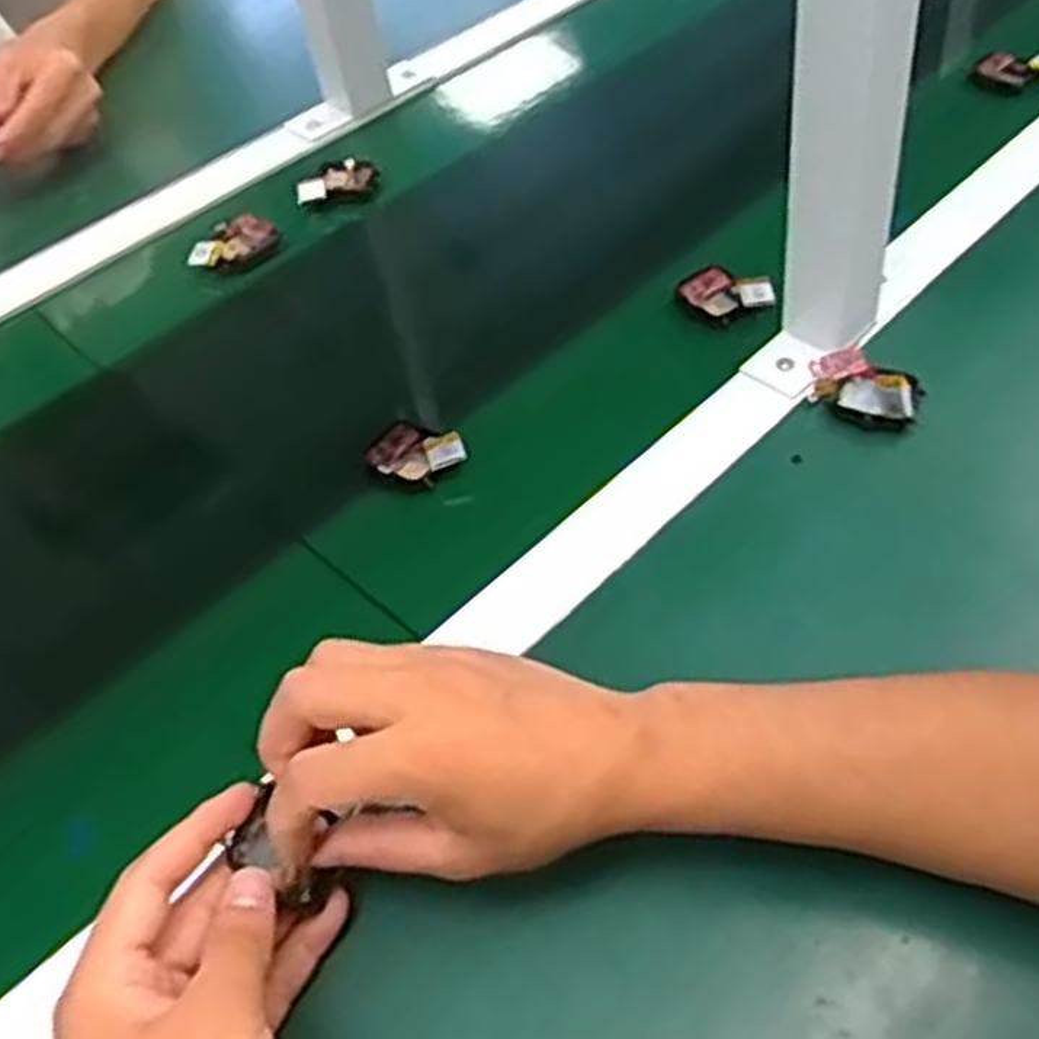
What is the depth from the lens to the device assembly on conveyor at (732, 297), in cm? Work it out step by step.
Edge pixels: (679, 284), (774, 305)
True size across the line of sight ~ 5.9 cm
Apparent size = sqrt((774 - 679)**2 + (305 - 284)**2) = 97 px
Focal length ~ 1090 px
Depth = focal length * true size / apparent size = 1090 * 5.9 / 97 = 66.3 cm
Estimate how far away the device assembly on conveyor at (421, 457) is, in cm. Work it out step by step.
Edge pixels: (371, 444), (460, 465)
True size across the line of sight ~ 4.9 cm
Apparent size = sqrt((460 - 371)**2 + (465 - 444)**2) = 91 px
Depth = focal length * true size / apparent size = 1090 * 4.9 / 91 = 58.7 cm
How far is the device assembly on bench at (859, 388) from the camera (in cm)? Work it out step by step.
Edge pixels: (810, 366), (916, 420)
True size across the line of sight ~ 6.4 cm
Apparent size = sqrt((916 - 810)**2 + (420 - 366)**2) = 119 px
Depth = focal length * true size / apparent size = 1090 * 6.4 / 119 = 58.6 cm
